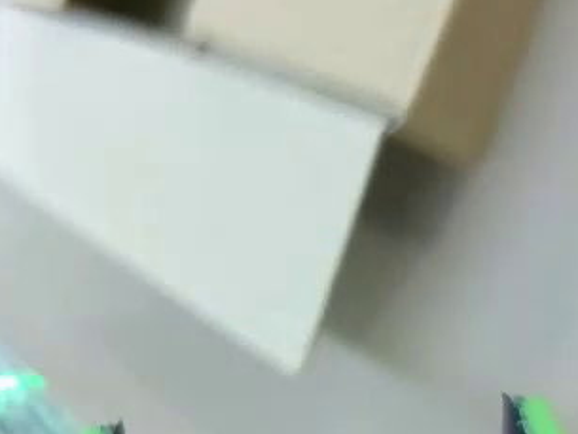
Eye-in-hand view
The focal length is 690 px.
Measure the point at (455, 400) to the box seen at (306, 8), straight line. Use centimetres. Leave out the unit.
21.6

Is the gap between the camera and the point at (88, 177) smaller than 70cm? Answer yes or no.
Yes.

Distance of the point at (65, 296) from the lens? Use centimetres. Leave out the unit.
55.2

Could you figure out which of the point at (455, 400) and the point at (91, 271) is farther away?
point at (91, 271)

